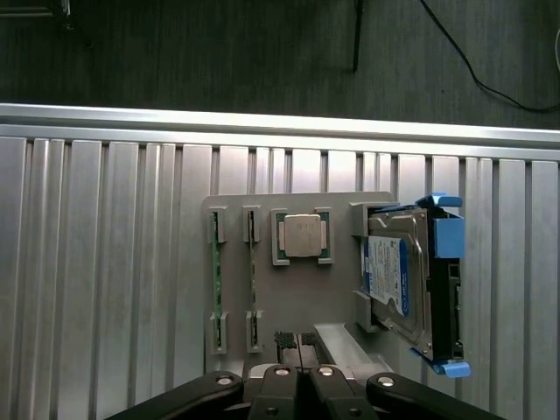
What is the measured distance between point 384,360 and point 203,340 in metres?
0.196

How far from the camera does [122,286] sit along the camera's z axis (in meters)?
0.366

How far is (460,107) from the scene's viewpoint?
4.218 feet

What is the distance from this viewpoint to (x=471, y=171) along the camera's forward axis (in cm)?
39.2

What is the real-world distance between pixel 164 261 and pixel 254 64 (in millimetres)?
1049

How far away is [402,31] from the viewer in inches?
50.79

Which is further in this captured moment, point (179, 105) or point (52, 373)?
point (179, 105)

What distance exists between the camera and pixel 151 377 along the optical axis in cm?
36.2

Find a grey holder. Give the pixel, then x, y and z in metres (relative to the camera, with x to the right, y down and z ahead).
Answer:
(297,293), at (0.020, 0.085, 0.368)

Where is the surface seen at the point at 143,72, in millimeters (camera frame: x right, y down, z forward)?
(-477, -500, 1205)

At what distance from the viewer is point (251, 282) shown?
35.9 cm

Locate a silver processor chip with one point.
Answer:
(303,235)

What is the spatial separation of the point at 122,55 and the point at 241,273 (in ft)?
3.819

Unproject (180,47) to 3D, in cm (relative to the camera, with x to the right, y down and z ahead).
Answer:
(-35.2, -59.4, 122.0)

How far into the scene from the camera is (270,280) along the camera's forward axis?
0.366m

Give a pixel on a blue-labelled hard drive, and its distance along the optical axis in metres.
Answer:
[398,276], 0.272 metres

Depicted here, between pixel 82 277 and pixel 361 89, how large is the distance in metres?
1.158

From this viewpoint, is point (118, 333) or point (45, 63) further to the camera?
point (45, 63)

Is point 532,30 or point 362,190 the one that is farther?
point 532,30

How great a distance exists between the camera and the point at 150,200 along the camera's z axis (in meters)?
0.372
